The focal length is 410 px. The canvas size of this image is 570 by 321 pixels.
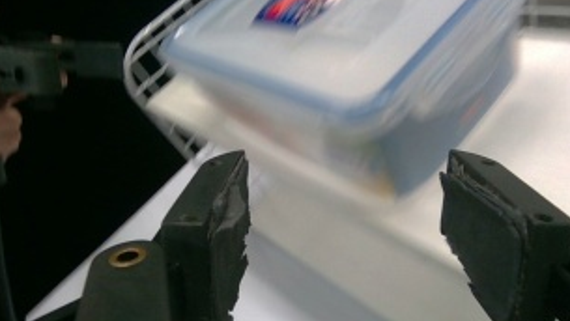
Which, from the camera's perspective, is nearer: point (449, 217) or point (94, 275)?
point (94, 275)

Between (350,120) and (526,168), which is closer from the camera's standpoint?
(350,120)

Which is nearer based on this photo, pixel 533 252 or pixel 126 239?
pixel 533 252

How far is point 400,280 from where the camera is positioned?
35.8cm

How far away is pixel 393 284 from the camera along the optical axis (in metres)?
0.359

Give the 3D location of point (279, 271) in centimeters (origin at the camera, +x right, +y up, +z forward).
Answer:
(-0.5, -12.0, 44.1)

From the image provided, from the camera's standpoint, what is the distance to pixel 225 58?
21.7 cm

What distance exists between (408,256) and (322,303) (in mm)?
95

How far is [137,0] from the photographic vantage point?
1.050 m

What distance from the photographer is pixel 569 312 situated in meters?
0.065

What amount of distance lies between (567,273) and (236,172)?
0.067 metres

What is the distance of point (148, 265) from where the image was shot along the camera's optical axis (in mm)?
67

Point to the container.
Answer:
(356, 47)

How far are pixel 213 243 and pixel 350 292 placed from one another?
343mm

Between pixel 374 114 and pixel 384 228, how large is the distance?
278 mm

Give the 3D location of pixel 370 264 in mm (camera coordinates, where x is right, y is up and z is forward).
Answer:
(82, -99, 382)

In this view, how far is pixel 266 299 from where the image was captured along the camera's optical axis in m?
0.425

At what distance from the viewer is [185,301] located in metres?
0.075
